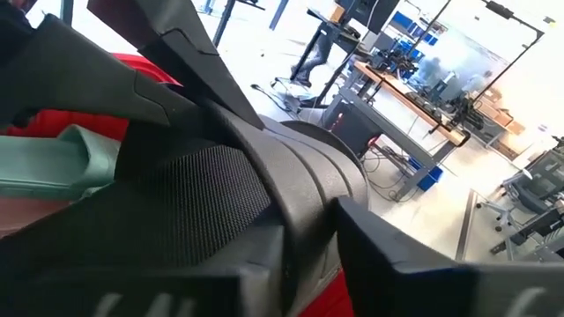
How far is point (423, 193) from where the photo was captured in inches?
140.64

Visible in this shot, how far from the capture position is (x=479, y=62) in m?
3.53

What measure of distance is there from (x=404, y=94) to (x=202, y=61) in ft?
9.13

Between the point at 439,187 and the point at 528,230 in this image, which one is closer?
the point at 528,230

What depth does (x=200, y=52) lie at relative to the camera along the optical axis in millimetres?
116

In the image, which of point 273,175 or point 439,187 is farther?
point 439,187

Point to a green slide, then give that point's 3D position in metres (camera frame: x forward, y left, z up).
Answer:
(63,163), at (0.357, 0.282, -0.005)

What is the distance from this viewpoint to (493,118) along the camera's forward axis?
381.5cm

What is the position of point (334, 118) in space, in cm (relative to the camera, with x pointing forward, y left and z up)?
(302.2, -50.9, 43.6)

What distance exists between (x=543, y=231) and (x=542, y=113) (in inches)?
65.16

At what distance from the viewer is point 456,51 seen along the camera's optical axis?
3.59 meters

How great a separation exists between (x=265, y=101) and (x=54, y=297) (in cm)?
323.8

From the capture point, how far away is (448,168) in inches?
185.40

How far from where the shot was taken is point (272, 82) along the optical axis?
3.59 meters

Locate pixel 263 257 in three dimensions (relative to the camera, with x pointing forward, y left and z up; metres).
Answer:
(0.061, 0.005, -0.021)

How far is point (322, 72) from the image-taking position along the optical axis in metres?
3.82

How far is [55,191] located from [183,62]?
32.9cm
